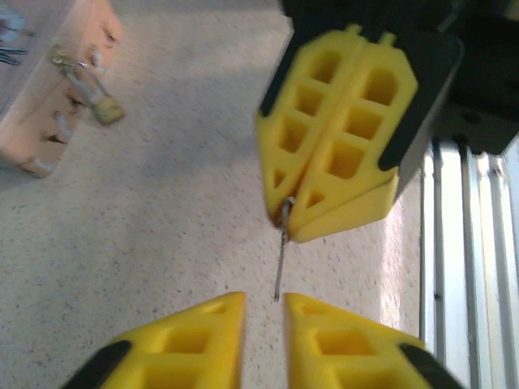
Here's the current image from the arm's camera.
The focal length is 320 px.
Q: The small brass padlock at 104,105 would linger in the frame longest under a pan in which direction, right or left?
A: left
Q: Splitting the photo down the middle, which half would be wrong to throw away if the small brass padlock at 104,105 is needed, left or right?
A: left
